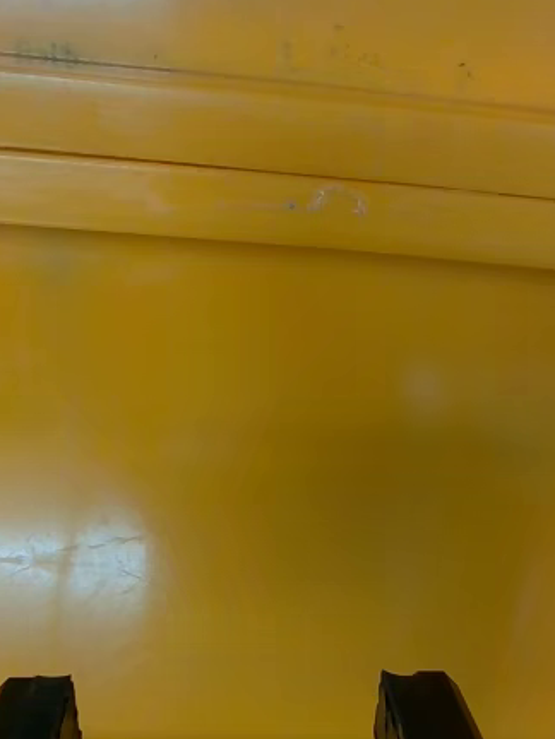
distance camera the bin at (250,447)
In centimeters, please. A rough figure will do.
The camera is 24cm from the bin at (250,447).
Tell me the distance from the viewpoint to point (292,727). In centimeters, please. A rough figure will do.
Close to 29cm.
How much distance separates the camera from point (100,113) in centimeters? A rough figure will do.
Approximately 14cm.
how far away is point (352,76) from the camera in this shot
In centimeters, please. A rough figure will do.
Close to 20cm.
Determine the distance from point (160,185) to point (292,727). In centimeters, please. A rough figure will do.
25cm
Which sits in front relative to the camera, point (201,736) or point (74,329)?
Point (74,329), it seems.
